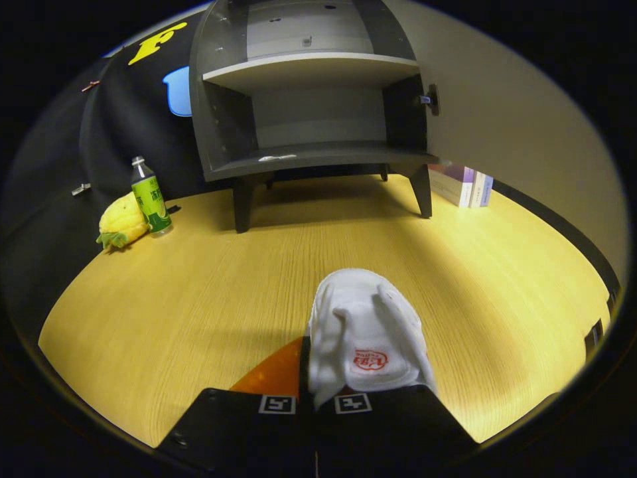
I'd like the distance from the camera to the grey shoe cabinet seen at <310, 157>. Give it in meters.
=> 0.292 m
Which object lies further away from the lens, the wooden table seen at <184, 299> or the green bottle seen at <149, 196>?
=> the green bottle
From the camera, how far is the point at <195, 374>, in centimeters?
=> 13.1 cm
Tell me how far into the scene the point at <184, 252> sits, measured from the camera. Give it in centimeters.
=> 32.2 cm
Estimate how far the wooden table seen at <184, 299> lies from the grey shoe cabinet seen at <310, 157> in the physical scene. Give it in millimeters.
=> 276 mm
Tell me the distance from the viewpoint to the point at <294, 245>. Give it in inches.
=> 12.1 in
